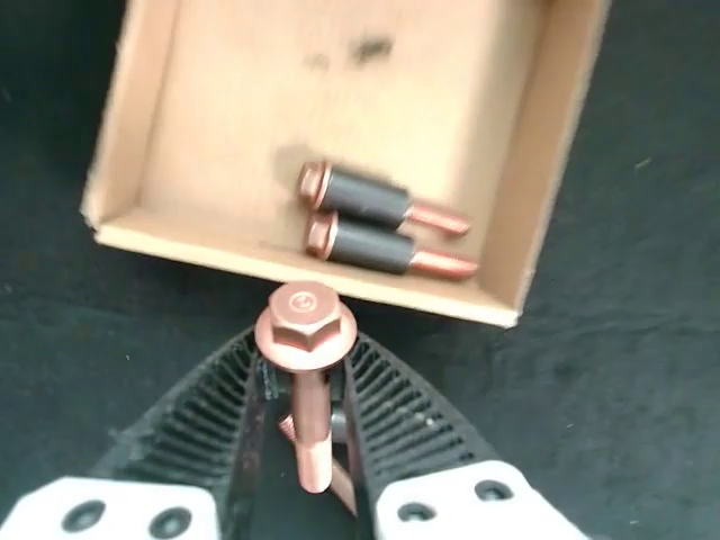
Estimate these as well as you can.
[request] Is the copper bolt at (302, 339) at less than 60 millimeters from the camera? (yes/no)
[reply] no
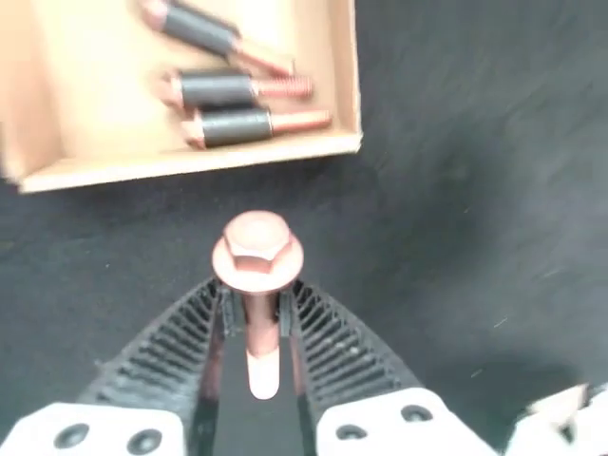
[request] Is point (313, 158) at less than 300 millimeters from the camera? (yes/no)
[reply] yes
